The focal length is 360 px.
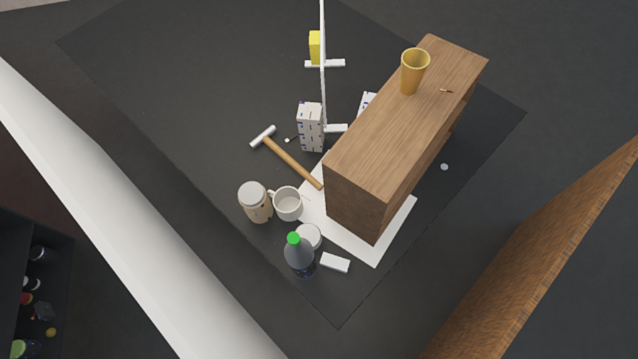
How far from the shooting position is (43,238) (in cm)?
176.3

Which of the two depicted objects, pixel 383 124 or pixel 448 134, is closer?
pixel 383 124

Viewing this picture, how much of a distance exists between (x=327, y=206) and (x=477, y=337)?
550 mm

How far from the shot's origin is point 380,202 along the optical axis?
814 millimetres

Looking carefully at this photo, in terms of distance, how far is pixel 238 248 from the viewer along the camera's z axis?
5.862 ft

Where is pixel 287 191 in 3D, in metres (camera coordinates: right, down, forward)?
(-0.102, 0.040, 1.161)

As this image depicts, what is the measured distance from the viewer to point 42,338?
64.27 inches

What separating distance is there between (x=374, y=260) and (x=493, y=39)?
1941 millimetres

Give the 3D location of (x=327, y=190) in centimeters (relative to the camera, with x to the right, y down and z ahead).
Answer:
(2.4, 3.0, 97.1)

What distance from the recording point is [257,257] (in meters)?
1.763

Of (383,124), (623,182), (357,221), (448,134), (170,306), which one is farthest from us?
(623,182)

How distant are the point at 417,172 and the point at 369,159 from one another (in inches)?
9.18

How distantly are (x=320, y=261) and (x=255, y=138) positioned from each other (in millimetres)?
502

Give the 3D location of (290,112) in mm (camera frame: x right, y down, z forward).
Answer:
(-109, -254, 1357)

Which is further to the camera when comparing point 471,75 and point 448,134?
point 448,134

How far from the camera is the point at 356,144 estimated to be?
0.869m

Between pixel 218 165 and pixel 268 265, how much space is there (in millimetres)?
673

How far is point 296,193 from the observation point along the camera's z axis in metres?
1.150

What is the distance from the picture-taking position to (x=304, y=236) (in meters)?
1.100

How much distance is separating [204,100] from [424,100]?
0.872m

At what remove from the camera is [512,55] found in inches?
88.95

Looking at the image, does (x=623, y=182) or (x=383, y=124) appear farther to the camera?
(x=623, y=182)

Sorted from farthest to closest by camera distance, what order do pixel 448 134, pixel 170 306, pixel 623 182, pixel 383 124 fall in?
pixel 623 182 → pixel 448 134 → pixel 383 124 → pixel 170 306
